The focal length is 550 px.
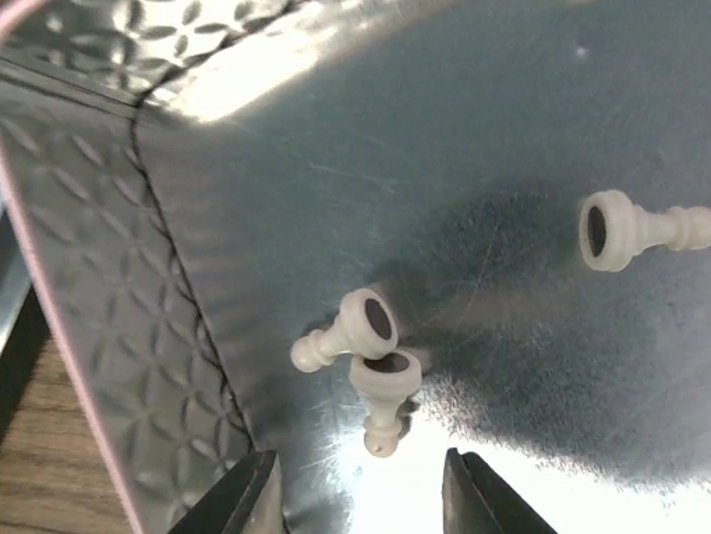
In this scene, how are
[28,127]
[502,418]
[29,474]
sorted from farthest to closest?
[29,474]
[502,418]
[28,127]

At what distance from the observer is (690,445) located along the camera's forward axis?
0.373 feet

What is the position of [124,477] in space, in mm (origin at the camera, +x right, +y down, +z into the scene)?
(-40, 36, 92)

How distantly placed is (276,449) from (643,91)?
11.5 centimetres

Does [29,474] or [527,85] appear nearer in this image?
[527,85]

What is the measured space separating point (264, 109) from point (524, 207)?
2.54 inches

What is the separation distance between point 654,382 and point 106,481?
0.144m

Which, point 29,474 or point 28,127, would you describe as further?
point 29,474

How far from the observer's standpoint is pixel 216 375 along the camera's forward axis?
131mm

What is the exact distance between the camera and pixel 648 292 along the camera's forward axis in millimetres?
114

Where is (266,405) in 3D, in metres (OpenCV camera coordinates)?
(-0.022, 0.034, 0.133)

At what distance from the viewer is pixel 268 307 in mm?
132

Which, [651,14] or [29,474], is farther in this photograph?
[29,474]

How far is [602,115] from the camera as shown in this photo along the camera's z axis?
114 mm

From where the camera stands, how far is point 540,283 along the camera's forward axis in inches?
4.68

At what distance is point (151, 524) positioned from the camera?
9.3 cm

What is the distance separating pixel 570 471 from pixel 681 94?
83 millimetres

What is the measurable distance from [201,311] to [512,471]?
8.4cm

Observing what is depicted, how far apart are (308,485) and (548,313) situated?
7.1cm

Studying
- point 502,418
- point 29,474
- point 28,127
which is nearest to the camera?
point 28,127

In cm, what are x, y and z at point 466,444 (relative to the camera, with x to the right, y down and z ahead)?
(2.6, 4.1, 12.5)

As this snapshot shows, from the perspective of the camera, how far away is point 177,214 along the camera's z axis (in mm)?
136

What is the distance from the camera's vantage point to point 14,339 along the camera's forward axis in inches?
5.50
